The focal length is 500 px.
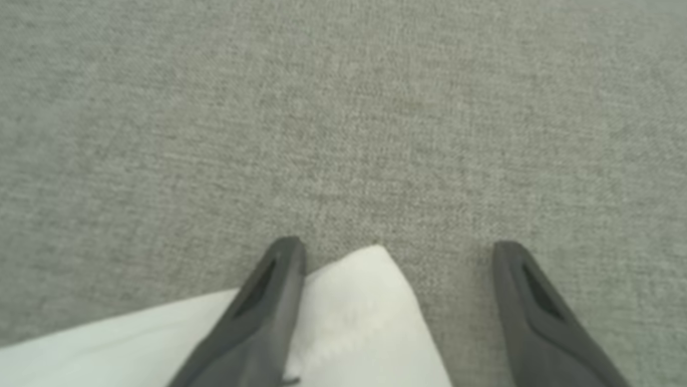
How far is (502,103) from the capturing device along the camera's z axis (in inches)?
5.18

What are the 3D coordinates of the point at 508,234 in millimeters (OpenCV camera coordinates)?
(38, 9, 110)

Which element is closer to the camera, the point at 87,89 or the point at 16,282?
the point at 16,282

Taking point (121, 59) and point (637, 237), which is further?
point (121, 59)

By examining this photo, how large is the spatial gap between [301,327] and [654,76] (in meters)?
0.127

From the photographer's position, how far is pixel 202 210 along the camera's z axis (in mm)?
111

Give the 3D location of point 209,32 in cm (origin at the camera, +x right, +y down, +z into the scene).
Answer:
(-3.7, -4.5, 14.3)

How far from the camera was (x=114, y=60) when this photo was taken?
0.135m

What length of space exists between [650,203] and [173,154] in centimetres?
11.5

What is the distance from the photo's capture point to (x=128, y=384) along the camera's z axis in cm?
8.9

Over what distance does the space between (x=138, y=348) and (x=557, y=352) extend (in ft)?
0.244

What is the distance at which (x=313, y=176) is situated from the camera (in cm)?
11.6

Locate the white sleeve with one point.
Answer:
(359,324)

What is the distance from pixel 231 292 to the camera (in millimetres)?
100

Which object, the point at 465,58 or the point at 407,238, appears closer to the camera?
the point at 407,238

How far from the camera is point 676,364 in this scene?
0.312ft

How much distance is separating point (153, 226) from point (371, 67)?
0.070 meters

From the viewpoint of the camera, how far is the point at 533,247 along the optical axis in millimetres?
108
